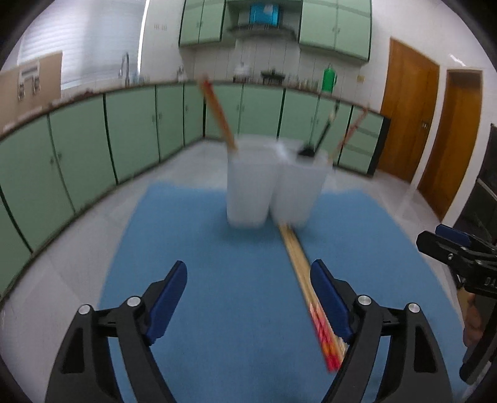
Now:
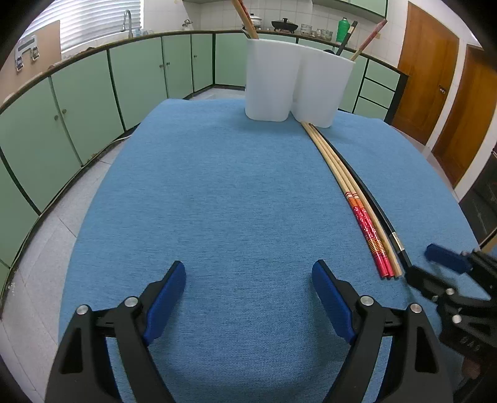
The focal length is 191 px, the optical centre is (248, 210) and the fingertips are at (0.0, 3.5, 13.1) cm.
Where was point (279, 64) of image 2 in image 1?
[256, 181]
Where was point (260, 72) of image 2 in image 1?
[238, 187]
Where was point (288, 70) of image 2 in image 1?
[265, 185]
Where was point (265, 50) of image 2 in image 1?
[243, 169]
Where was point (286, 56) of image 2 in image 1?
[263, 175]
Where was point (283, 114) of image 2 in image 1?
[261, 220]
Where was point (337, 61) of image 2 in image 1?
[311, 173]
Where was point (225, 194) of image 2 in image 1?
[207, 308]
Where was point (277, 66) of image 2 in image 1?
[254, 183]
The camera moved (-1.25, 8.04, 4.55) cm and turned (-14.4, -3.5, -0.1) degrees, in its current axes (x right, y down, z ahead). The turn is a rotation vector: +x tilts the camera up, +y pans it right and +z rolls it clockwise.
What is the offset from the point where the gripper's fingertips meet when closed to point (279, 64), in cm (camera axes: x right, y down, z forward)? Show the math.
Match in image 1: (256, 181)
Lens distortion: too large to triangulate
Estimated depth ≈ 18.1 cm
Right of the camera ≈ 3.8 cm
Down from the camera ≈ -18.1 cm
From the fingertips = (right, down, depth) - fingertips = (3.8, -18.1, 18.1) - (0.0, 3.5, 13.1) = (3.8, -21.6, 5.0) cm
If I closed now, would that point be between the fingertips? no
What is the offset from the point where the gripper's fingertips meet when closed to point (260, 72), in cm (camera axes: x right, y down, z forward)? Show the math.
Match in image 1: (238, 187)
Lens distortion: too large to triangulate
Estimated depth ≈ 19.3 cm
Right of the camera ≈ 1.4 cm
Down from the camera ≈ -17.5 cm
From the fingertips = (right, down, depth) - fingertips = (1.4, -17.5, 19.3) - (0.0, 3.5, 13.1) = (1.4, -21.0, 6.2) cm
If I closed now, would that point be between the fingertips? no
